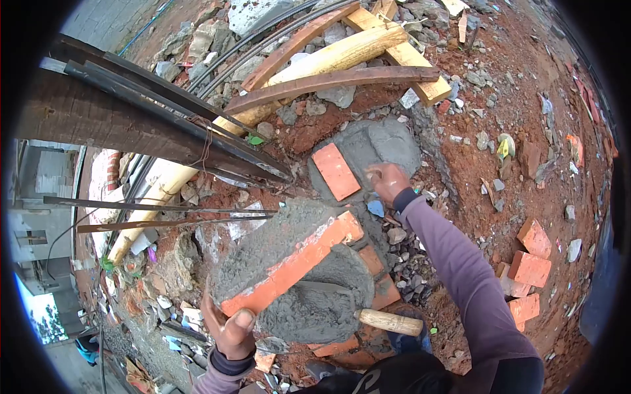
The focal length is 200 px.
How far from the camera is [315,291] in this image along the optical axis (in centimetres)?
40.0

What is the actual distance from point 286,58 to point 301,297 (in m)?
0.504

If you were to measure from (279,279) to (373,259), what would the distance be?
35.8cm

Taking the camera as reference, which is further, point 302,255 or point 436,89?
point 436,89

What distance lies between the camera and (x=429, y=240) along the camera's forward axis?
13.59 inches

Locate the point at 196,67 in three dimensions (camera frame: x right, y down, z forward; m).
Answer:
(-0.451, -0.500, 0.524)

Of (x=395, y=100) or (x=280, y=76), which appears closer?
(x=280, y=76)

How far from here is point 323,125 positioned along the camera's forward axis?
0.537 m

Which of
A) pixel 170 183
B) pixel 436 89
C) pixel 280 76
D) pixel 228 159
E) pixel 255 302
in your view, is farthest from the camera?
pixel 170 183

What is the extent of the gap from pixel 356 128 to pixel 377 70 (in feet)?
0.970

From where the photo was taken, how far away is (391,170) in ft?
1.314

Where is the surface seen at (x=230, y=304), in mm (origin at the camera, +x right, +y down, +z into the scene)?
(-84, 98, 163)

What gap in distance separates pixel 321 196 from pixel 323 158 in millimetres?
116

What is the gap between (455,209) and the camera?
49.3cm

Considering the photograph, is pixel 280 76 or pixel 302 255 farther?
pixel 280 76

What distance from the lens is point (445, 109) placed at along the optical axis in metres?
0.423

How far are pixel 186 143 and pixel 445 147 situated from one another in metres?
0.558

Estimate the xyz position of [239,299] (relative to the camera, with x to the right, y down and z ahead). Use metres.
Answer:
(-0.075, 0.094, 0.167)

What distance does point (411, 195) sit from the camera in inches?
15.02

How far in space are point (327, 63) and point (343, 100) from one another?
0.150m

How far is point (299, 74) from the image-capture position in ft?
1.104

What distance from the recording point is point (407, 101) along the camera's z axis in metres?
0.496

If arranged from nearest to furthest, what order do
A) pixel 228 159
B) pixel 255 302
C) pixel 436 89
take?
pixel 255 302
pixel 228 159
pixel 436 89
